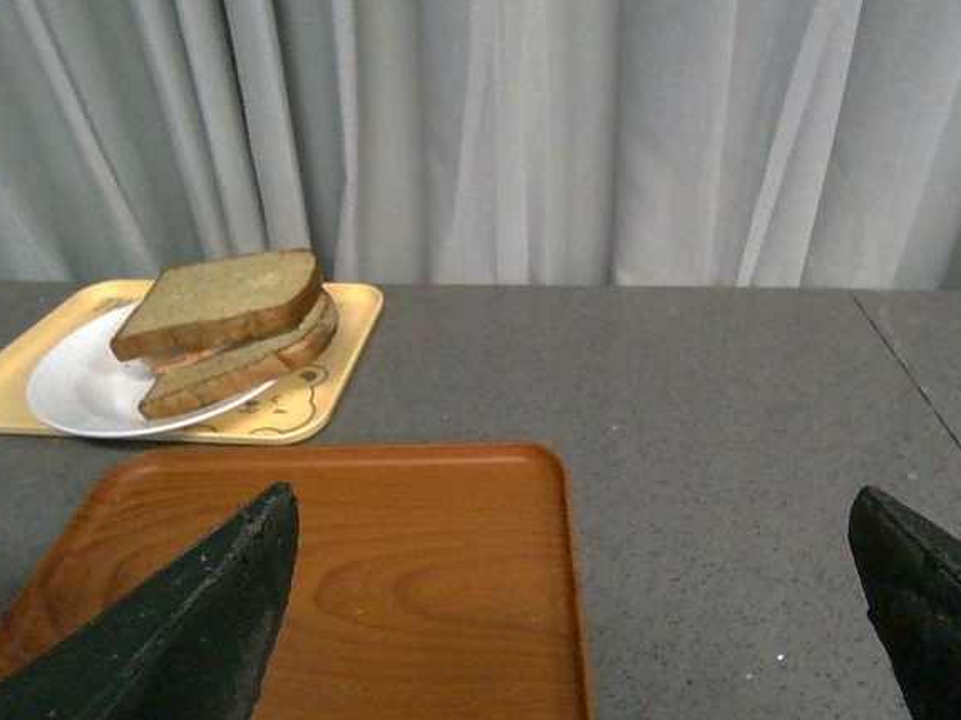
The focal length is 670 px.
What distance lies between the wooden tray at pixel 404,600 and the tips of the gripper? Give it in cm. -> 29.6
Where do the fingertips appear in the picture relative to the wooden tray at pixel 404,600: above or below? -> above
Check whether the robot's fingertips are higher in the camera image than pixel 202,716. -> yes
